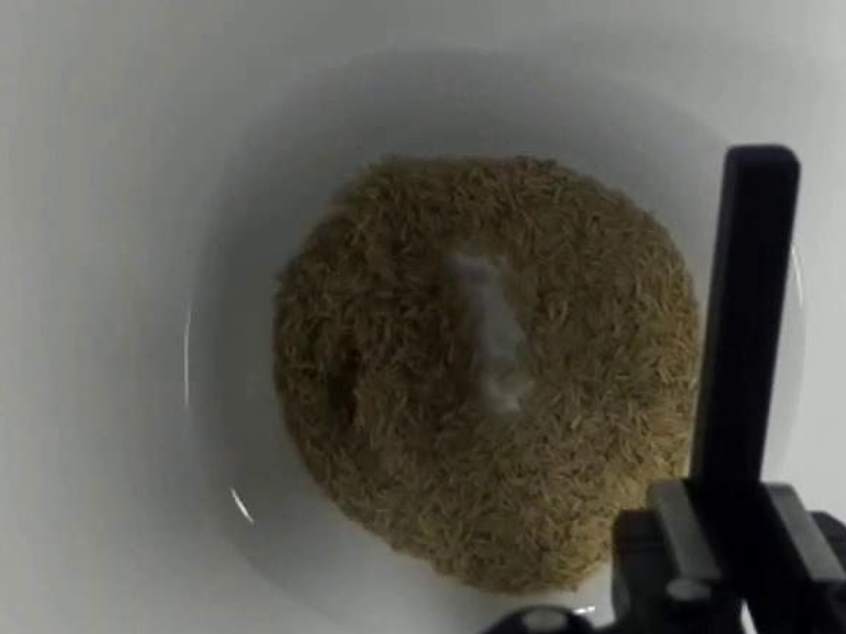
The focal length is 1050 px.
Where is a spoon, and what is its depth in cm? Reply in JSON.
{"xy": [748, 317], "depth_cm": 16.0}
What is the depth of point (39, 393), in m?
0.425
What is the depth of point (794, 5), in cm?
34.8
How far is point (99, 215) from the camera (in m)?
0.402
